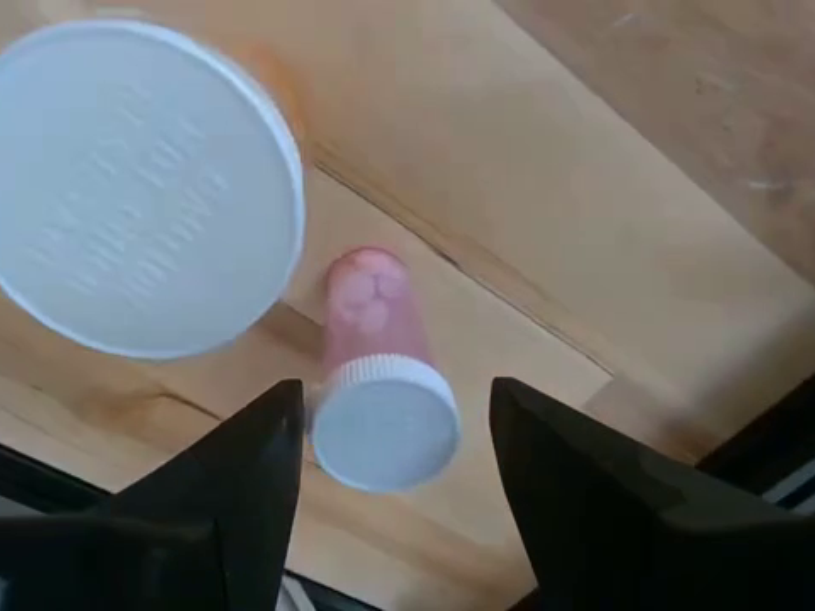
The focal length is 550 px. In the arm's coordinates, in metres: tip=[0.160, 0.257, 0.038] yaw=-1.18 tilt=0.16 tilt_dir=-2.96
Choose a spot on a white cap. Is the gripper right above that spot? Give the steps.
White cap: pixel (382, 430)
Where the gripper would land: (406, 400)
Gap right in the image ≈ -0.005 m
Gap up in the image ≈ 0.003 m
Image right, in the arm's axes = (cos(yaw), sin(yaw)) = (cos(-1.18), sin(-1.18)) = (0.381, -0.925)
Image up, in the arm's axes = (-sin(yaw), cos(yaw)) = (0.925, 0.381)
Move = gap right × image right + gap up × image up = -0.005 × (0.381, -0.925) + 0.003 × (0.925, 0.381) = (0.001, 0.006) m
Target = tip + move = (0.160, 0.257) + (0.001, 0.006) = (0.161, 0.263) m
Length of the move = √(0.001² + 0.006²) = 0.006 m
Lined up (within 0.02 m)? 0.006 < 0.02, so yes
